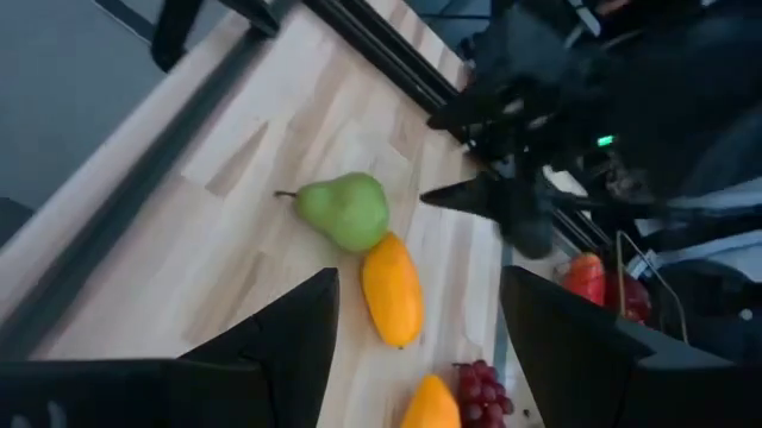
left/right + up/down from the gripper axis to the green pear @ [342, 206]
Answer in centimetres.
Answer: 5.0 cm left, 5.7 cm down
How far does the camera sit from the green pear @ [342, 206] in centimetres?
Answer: 35.9 cm
